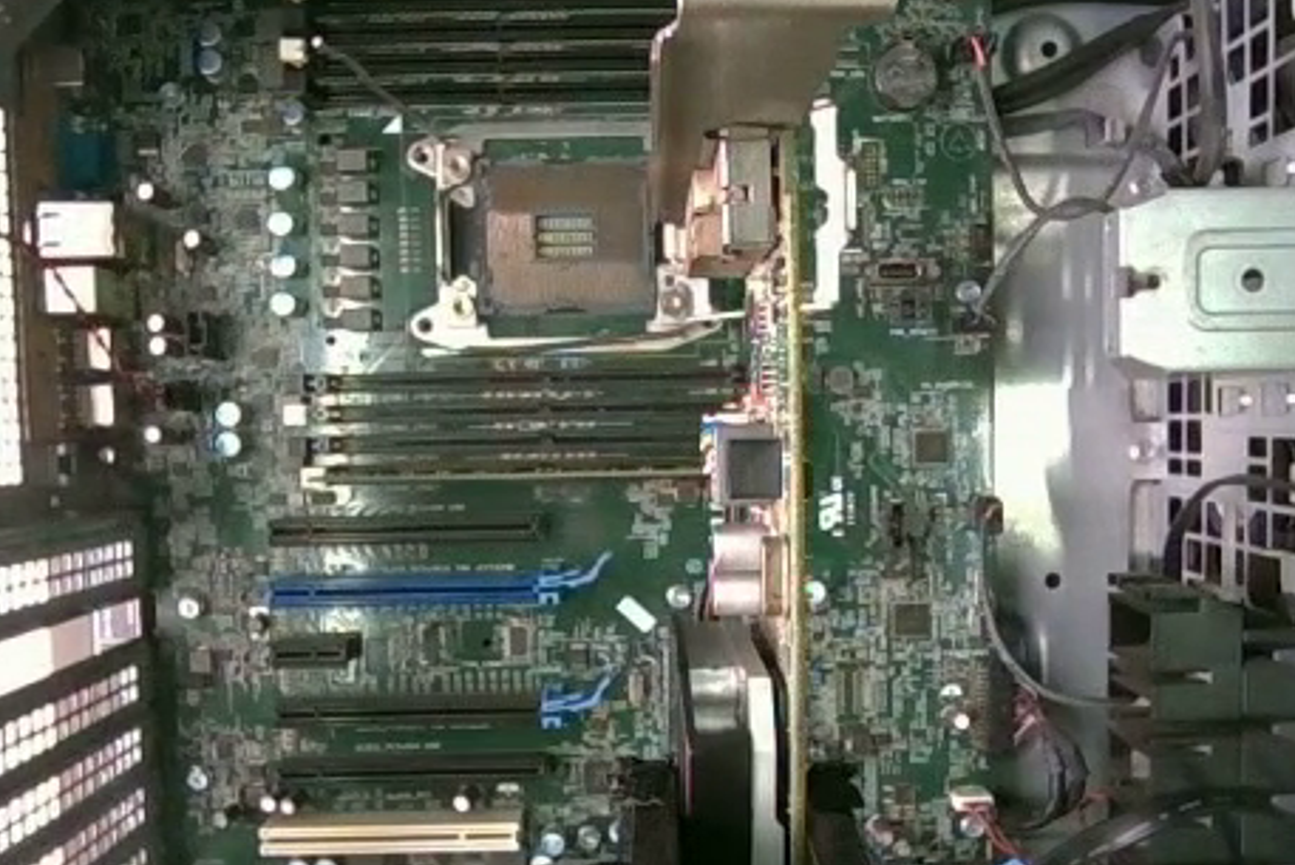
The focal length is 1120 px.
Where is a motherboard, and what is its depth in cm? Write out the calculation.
Location: (446, 492)
Edge pixels: (143, 447), (987, 415)
Apparent size = √((987 − 143)² + (447 − 415)²) = 845 px
Physical size ≈ 28.3 cm
Distance = focal length × physical size ÷ apparent size = 1120 × 28.3 ÷ 845 = 37.5 cm
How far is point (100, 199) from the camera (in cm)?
36.2
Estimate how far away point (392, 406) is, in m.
0.37
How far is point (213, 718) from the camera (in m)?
0.38
